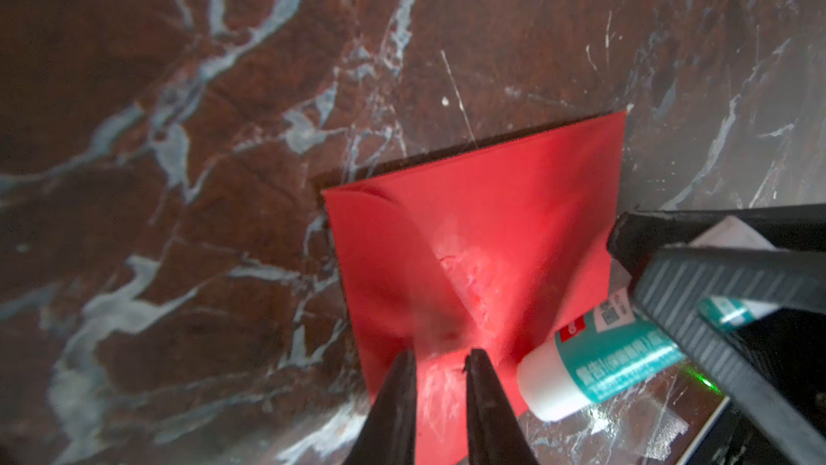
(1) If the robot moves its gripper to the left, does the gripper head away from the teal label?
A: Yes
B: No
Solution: A
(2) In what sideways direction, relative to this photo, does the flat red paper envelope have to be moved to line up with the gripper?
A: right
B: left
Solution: B
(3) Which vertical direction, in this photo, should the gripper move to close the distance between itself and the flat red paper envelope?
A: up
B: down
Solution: A
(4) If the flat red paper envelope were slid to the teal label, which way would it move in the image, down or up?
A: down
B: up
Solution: A
